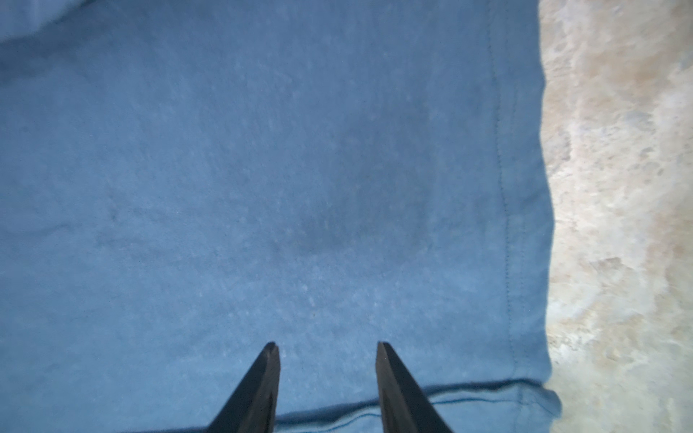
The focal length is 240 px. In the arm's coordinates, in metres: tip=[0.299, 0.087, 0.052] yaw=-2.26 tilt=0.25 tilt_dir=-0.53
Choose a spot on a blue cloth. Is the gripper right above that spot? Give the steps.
Blue cloth: at (273, 170)
Going straight down, the gripper lands at: (337, 297)
Offset right in the image: about -0.033 m
Offset up in the image: about 0.065 m
Image right, in the arm's axes = (cos(yaw), sin(yaw)) = (cos(-2.26), sin(-2.26)) = (-0.636, -0.772)
Image up, in the arm's axes = (-sin(yaw), cos(yaw)) = (0.772, -0.636)
Move = offset right * image right + offset up * image up = -0.033 * (-0.636, -0.772) + 0.065 * (0.772, -0.636) = (0.071, -0.016) m
Target = tip + move = (0.299, 0.087) + (0.071, -0.016) = (0.370, 0.071) m
Distance to move = sqrt(0.071^2 + (-0.016)^2) = 0.073 m
Lined up (within 0.02 m)? 0.073 >= 0.02, so no
